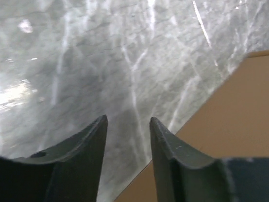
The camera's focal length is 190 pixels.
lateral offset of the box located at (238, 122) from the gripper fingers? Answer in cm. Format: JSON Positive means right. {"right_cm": 10.5}
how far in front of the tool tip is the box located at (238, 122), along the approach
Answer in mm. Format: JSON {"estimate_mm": 18}
